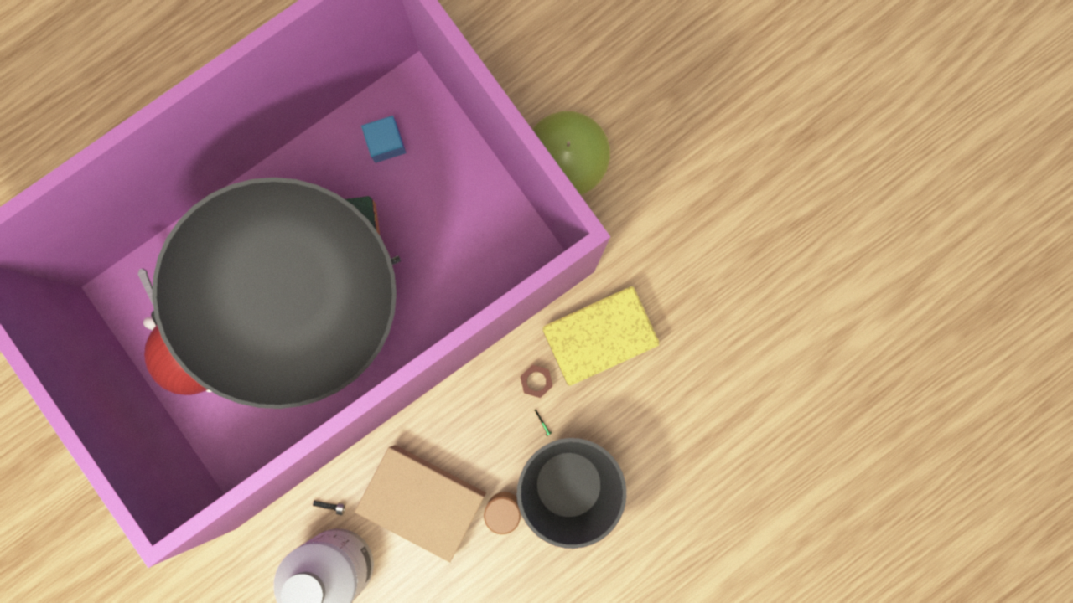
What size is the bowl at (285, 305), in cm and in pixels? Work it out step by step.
True span ≈ 17.3 cm
Edge pixels: (190, 209), (357, 377)
Span in pixels = √((357 - 190)² + (377 - 209)²) = 237 px
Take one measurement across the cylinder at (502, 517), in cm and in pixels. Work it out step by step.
True span ≈ 3.4 cm
Edge pixels: (496, 493), (506, 533)
Span in pixels = √((506 - 496)² + (533 - 493)²) = 41 px
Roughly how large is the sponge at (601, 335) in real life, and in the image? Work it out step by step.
True span ≈ 8.5 cm
Edge pixels: (555, 356), (646, 315)
Span in pixels = √((646 - 555)² + (356 - 315)²) = 100 px
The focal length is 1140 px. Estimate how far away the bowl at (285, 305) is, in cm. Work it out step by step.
Distance from the camera = focal length · true span / span in pixels = 1140 · 17.3 / 237 = 83.2 cm
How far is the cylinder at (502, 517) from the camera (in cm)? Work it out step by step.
Distance from the camera = focal length · true span / span in pixels = 1140 · 3.4 / 41 = 94.5 cm
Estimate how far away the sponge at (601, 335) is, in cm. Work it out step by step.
Distance from the camera = focal length · true span / span in pixels = 1140 · 8.5 / 100 = 96.9 cm
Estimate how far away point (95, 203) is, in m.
0.85
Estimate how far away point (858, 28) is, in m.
1.01
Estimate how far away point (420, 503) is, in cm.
93.3
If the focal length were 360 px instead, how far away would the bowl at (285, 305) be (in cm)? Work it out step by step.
Distance from the camera = focal length · true span / span in pixels = 360 · 17.3 / 237 = 26.3 cm
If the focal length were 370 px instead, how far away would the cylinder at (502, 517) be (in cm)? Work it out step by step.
Distance from the camera = focal length · true span / span in pixels = 370 · 3.4 / 41 = 30.7 cm
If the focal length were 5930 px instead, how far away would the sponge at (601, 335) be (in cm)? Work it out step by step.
Distance from the camera = focal length · true span / span in pixels = 5930 · 8.5 / 100 = 504.1 cm
